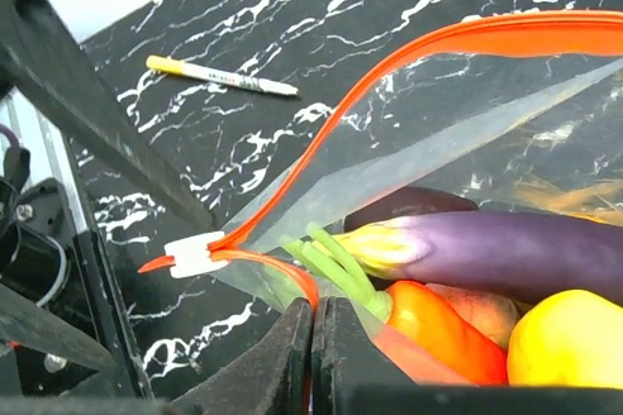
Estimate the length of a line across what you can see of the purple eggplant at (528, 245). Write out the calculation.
True size ≈ 3.9 cm
Edge pixels: (521, 302), (533, 213)
Size in the image = sqrt((533 - 521)^2 + (302 - 213)^2) = 90 px
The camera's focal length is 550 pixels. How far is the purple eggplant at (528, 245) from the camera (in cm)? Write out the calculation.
Depth = focal length * true size / size in the image = 550 * 3.9 / 90 = 23.8 cm
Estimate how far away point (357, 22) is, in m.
0.487
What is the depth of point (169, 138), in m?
0.483
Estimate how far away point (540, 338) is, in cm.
21.4
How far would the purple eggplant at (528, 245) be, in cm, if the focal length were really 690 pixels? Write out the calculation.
Depth = focal length * true size / size in the image = 690 * 3.9 / 90 = 29.9 cm
